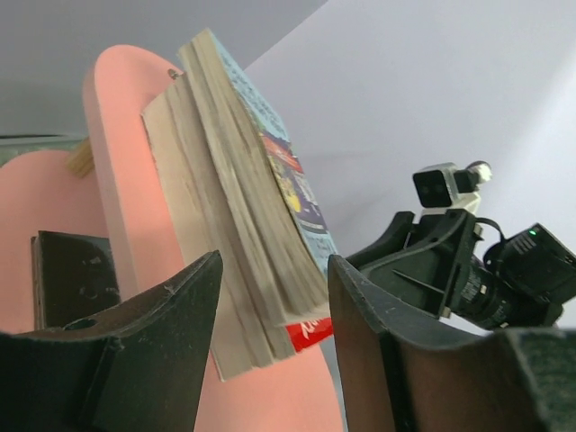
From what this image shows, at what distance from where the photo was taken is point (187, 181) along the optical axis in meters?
0.229

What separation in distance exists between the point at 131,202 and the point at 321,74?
22.92 inches

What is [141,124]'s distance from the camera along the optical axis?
25.4 cm

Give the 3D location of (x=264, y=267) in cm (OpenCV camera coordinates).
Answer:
(-1.2, 2.6, 18.6)

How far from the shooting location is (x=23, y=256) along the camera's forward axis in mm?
309

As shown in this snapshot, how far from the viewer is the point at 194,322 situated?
11.0 centimetres

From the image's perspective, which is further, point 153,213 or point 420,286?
point 420,286

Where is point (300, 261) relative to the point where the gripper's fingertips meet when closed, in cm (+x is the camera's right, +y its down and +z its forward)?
(1.3, 0.4, 2.9)

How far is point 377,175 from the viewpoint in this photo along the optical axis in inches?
27.92

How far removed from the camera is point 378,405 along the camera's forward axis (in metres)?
0.071

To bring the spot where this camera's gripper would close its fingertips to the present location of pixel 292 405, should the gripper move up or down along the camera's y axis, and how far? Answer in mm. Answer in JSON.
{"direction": "down", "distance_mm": 114}

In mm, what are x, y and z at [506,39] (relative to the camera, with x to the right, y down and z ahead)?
(372, -304, 591)

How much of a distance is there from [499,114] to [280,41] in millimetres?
436

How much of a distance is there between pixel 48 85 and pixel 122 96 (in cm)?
36.0

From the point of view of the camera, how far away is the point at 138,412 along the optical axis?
7.3 centimetres

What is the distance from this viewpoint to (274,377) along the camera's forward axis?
0.245 meters

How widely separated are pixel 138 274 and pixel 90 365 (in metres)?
0.146

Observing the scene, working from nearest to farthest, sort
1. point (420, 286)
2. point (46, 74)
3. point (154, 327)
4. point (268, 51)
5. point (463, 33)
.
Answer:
point (154, 327) < point (420, 286) < point (46, 74) < point (463, 33) < point (268, 51)

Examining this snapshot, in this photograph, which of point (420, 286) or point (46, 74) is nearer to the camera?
point (420, 286)

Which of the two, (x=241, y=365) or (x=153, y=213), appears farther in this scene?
(x=153, y=213)

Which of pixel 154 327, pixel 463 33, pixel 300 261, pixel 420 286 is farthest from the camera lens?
pixel 463 33

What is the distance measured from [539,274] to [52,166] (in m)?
0.501

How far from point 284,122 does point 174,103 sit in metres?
0.523

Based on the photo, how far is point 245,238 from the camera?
192 mm

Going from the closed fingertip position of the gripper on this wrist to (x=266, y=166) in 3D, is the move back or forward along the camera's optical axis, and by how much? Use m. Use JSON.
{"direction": "forward", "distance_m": 0.047}

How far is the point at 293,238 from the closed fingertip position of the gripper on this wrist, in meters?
0.034

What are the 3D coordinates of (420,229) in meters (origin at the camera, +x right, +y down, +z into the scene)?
(0.133, 0.012, 0.350)
